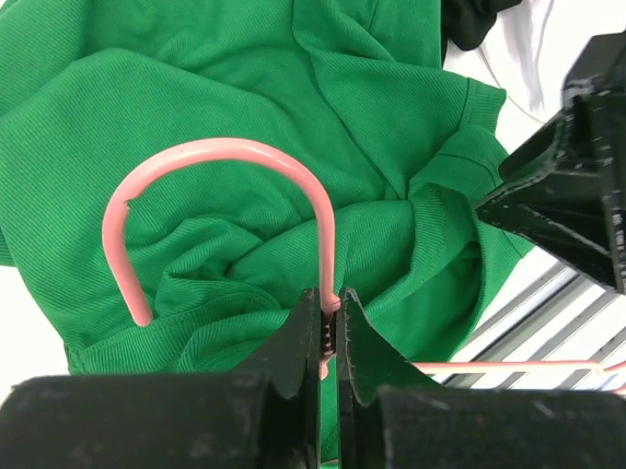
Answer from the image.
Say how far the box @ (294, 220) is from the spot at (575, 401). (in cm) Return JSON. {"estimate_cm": null}
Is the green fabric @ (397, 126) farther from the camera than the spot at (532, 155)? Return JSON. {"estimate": true}
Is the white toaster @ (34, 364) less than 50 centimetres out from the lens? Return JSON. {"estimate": null}
